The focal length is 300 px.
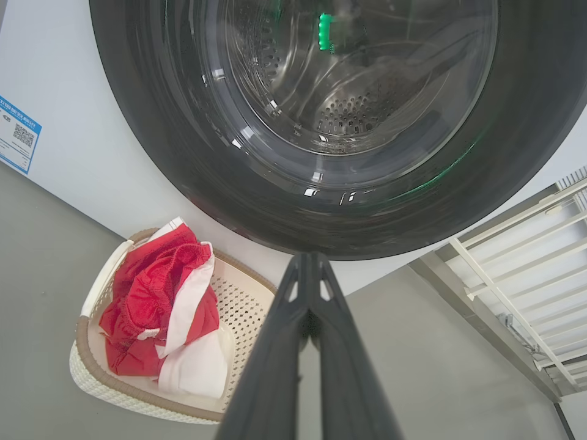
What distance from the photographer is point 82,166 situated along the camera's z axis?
1.410ft

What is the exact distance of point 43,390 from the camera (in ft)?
1.191

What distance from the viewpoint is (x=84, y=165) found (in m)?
0.428

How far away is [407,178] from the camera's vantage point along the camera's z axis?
1.140 feet

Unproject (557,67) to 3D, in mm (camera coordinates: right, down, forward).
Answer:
(235, -135, 238)

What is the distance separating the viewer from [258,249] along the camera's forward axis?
486 millimetres

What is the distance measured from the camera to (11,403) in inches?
13.32

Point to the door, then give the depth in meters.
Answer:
(527,153), 0.285 meters

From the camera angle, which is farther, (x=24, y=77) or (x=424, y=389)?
(x=424, y=389)

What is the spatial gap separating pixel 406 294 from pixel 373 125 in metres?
1.024

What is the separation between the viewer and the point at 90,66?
336mm

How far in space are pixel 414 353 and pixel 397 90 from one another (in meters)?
0.964

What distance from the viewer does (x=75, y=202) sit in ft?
1.578

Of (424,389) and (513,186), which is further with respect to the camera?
(424,389)

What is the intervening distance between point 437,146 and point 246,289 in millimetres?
377

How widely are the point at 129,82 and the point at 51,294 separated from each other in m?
0.321

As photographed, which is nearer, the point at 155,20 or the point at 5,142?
the point at 155,20

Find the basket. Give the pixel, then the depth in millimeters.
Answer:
[247,293], 530 millimeters

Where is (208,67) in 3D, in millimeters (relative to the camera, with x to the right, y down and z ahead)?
(-95, -172, 331)
